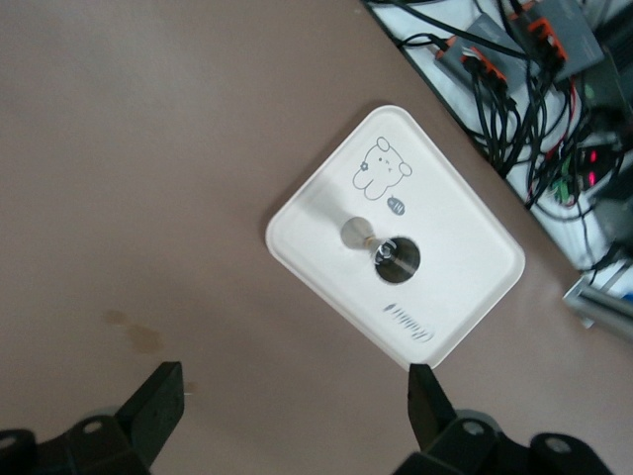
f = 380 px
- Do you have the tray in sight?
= yes
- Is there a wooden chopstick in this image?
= no
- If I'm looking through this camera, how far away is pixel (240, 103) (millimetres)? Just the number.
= 400
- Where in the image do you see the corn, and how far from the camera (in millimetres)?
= no corn in view
